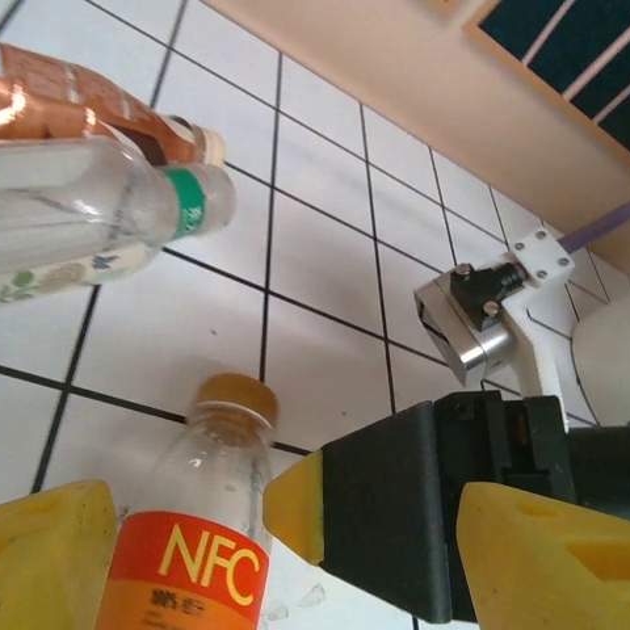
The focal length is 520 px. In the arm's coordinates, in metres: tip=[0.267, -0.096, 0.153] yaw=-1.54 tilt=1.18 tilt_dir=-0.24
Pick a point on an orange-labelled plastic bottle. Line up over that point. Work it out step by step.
Orange-labelled plastic bottle: pixel (189, 570)
Where the gripper would land: (70, 603)
Offset right in the image ≈ 0.019 m
Offset up in the image ≈ 0.003 m
Image right, in the arm's axes = (cos(yaw), sin(yaw)) = (cos(-1.54), sin(-1.54)) = (0.031, -1.000)
Image up, in the arm's axes = (-sin(yaw), cos(yaw)) = (1.000, 0.031)
Move = offset right × image right + offset up × image up = 0.019 × (0.031, -1.000) + 0.003 × (1.000, 0.031) = (0.004, -0.019) m
Goal = tip + move = (0.267, -0.096) + (0.004, -0.019) = (0.271, -0.115) m
Distance to move = √(0.004² + (-0.019)²) = 0.019 m
Lined up before the move (within 0.02 m)? 0.019 < 0.02, so yes
